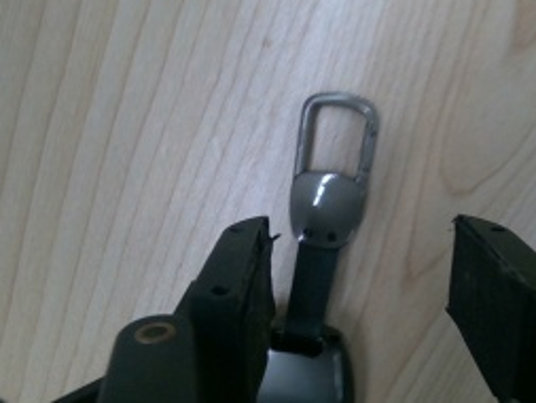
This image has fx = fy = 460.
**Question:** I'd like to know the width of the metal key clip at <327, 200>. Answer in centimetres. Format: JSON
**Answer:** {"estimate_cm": 2.1}

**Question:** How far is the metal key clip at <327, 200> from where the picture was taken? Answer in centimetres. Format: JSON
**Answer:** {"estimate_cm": 13.0}

